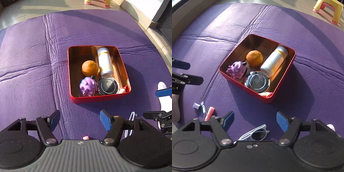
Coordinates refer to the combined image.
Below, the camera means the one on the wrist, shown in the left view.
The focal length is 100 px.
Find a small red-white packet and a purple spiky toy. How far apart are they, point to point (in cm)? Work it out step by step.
Small red-white packet: pixel (121, 90), depth ~ 30.0 cm
Purple spiky toy: pixel (88, 86), depth ~ 26.9 cm
Gap in the image plane ~ 11.1 cm
Depth gap = 30.0 - 26.9 = 3.1 cm
Straight-line distance = sqrt(gap in the image plane**2 + depth gap**2) = sqrt(11.1**2 + 3.1**2) = 11.5 cm
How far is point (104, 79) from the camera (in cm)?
31.9
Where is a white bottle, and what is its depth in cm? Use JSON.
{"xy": [104, 62], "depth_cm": 32.1}
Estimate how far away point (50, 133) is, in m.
0.070
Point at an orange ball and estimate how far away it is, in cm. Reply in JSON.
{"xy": [89, 68], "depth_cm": 30.3}
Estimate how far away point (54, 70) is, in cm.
36.1
